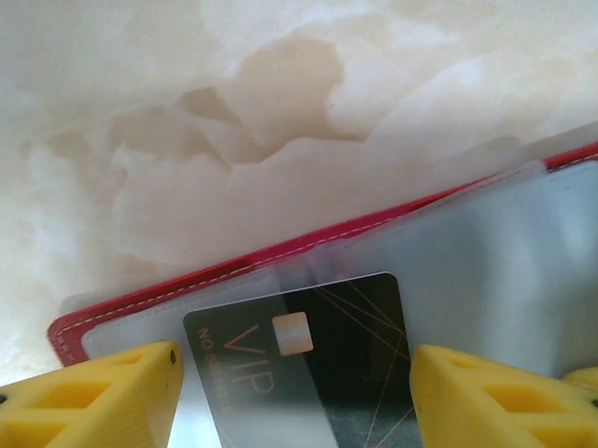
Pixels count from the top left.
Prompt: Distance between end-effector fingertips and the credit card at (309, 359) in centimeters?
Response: 0.4 centimeters.

